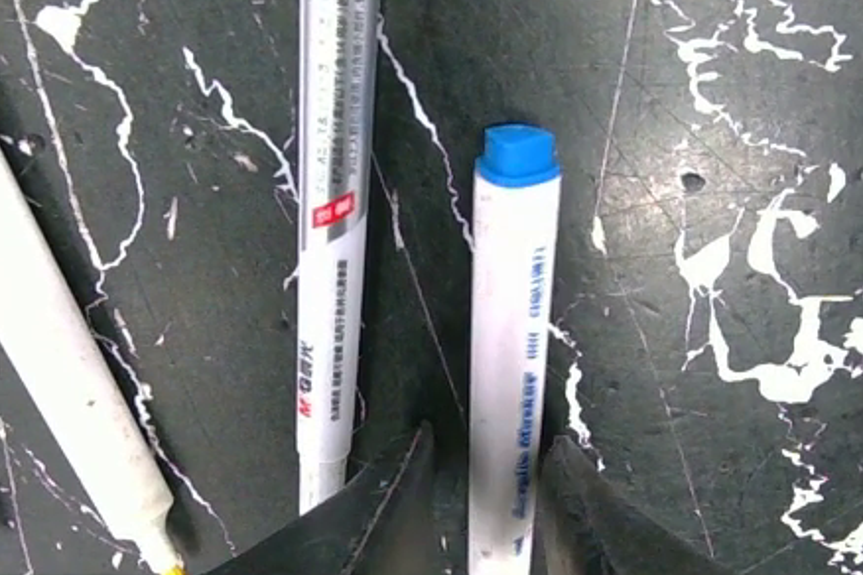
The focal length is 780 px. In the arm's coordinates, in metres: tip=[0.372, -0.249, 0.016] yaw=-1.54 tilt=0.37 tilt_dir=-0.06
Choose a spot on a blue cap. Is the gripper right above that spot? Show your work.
Blue cap: at (519, 154)
Spot straight below the gripper: (485, 444)
Offset right in the picture ~ 0.005 m
Offset up in the picture ~ 0.059 m
Picture right, in the arm's axes = (cos(yaw), sin(yaw)) = (cos(-1.54), sin(-1.54)) = (0.031, -1.000)
Picture up, in the arm's axes = (-sin(yaw), cos(yaw)) = (1.000, 0.031)
Move = offset right * picture right + offset up * picture up = 0.005 * (0.031, -1.000) + 0.059 * (1.000, 0.031) = (0.059, -0.003) m
New position = tip + move = (0.372, -0.249) + (0.059, -0.003) = (0.431, -0.252) m
Distance to move = sqrt(0.059**2 + (-0.003)**2) = 0.059 m
Lined up (within 0.02 m)? 0.059 >= 0.02, so no
